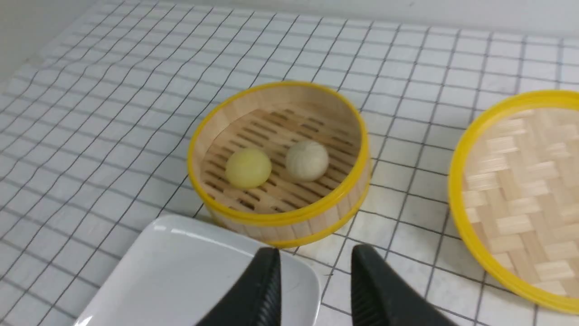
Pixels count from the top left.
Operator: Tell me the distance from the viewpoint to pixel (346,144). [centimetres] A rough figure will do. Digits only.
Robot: 52
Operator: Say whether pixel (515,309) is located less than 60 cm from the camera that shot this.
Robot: Yes
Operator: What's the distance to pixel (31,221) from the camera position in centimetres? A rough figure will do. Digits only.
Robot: 58
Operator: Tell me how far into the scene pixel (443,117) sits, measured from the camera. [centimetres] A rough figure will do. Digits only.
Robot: 56
